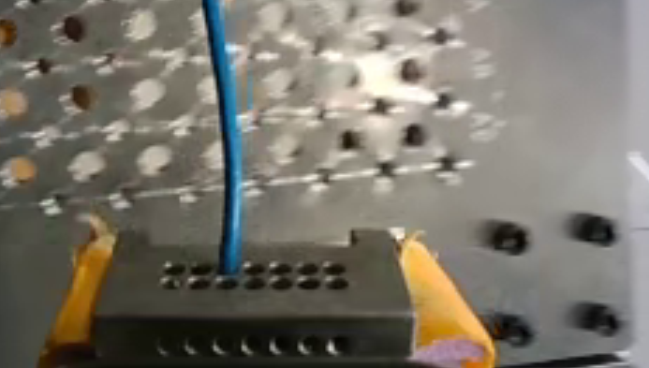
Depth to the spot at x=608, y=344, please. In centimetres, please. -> 29.2 cm
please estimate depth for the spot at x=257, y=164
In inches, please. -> 10.0 in
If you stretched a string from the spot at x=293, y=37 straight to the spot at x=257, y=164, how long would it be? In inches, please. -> 1.5 in
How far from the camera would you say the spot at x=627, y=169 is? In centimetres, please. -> 28.4 cm
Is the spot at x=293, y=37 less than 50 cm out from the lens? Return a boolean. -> True
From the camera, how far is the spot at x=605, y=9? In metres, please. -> 0.272 m
